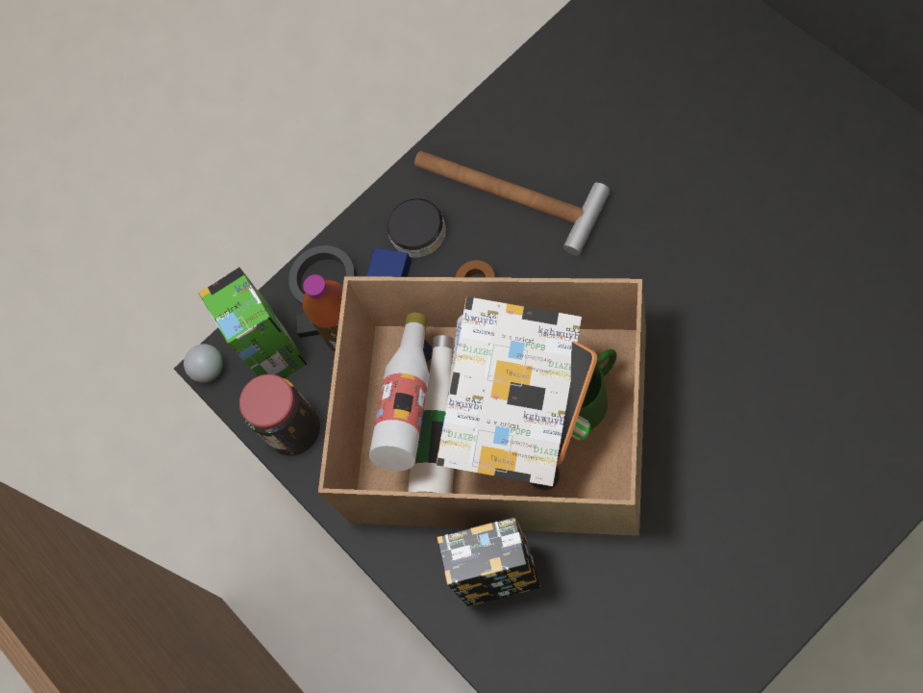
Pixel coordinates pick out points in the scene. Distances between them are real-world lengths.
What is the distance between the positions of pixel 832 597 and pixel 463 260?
0.702 m

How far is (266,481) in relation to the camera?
108.18 inches

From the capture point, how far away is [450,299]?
5.799ft

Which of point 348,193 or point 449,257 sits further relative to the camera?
point 348,193

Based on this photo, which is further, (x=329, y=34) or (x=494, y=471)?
(x=329, y=34)

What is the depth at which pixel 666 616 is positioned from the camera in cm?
167.2

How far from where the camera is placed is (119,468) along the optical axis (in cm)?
281.5

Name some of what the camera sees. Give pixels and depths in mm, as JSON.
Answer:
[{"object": "book", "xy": [509, 391], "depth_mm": 1647}, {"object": "jar", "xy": [279, 415], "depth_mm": 1714}]

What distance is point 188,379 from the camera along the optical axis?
6.257 feet

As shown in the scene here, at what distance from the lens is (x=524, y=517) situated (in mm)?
1668

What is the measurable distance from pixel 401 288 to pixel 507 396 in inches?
8.75

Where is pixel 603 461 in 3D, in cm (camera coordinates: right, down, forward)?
(19.5, 15.8, 175.7)

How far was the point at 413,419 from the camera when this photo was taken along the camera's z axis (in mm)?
1667

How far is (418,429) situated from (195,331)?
4.452 ft

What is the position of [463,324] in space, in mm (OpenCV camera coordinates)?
(3, -28, 1658)

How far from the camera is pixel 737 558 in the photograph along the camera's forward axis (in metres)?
1.684

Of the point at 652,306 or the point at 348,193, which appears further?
the point at 348,193

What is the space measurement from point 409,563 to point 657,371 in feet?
1.431
